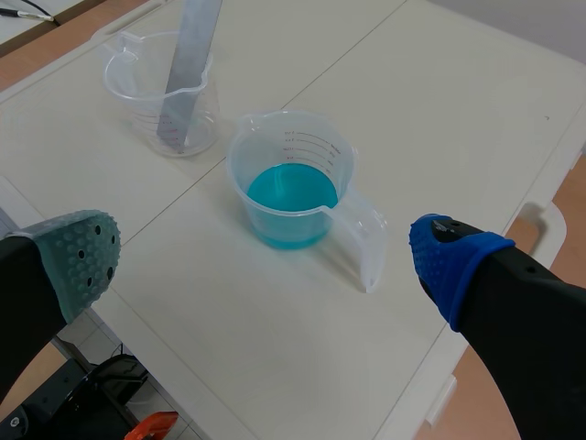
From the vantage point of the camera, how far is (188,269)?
31.1 cm

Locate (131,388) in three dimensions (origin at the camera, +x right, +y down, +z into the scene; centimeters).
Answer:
(-24.8, 25.3, 52.8)

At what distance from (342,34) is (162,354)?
1.403ft

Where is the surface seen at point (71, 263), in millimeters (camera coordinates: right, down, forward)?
(-58, 12, 91)

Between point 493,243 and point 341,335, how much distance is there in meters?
0.218

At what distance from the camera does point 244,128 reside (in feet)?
0.906

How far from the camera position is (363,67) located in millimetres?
436

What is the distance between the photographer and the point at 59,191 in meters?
0.352

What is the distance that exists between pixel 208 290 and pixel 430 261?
0.236 m

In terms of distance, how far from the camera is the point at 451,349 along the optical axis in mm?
279

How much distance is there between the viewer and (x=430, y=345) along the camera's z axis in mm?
281

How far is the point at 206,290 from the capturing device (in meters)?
0.303

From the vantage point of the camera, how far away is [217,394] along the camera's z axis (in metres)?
0.264

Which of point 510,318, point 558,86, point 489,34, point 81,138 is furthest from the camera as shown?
point 489,34

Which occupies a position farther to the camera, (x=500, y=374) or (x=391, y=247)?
(x=391, y=247)

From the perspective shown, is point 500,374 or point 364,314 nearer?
point 500,374

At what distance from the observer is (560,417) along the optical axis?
64 mm

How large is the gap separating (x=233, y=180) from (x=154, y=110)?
0.345ft

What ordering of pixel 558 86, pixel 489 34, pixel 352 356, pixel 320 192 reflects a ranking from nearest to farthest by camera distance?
pixel 352 356 < pixel 320 192 < pixel 558 86 < pixel 489 34

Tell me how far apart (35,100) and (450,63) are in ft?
1.631

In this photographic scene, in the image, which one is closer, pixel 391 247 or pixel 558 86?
pixel 391 247

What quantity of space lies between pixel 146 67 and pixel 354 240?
0.861 ft

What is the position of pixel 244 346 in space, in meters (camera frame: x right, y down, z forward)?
(-0.042, 0.100, 0.281)
